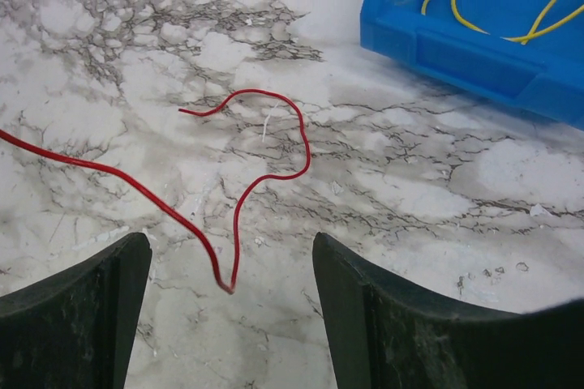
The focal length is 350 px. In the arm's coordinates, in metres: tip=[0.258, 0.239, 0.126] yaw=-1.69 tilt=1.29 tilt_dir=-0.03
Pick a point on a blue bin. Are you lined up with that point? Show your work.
Blue bin: at (527, 76)
Going straight down, the gripper lands at: (283, 282)
Error right in the image: about 0.157 m
Error up in the image: about 0.097 m
Image right, in the arm's axes = (cos(yaw), sin(yaw)) = (cos(-1.69), sin(-1.69)) = (-0.119, -0.993)
Image up, in the arm's axes = (-sin(yaw), cos(yaw)) = (0.993, -0.119)
Move = error right * image right + error up * image up = 0.157 * (-0.119, -0.993) + 0.097 * (0.993, -0.119) = (0.078, -0.167) m
Target = tip + move = (0.258, 0.239) + (0.078, -0.167) = (0.336, 0.072) m
Length of the move = sqrt(0.078^2 + (-0.167)^2) = 0.184 m
Lined up (within 0.02 m)? 0.184 >= 0.02, so no
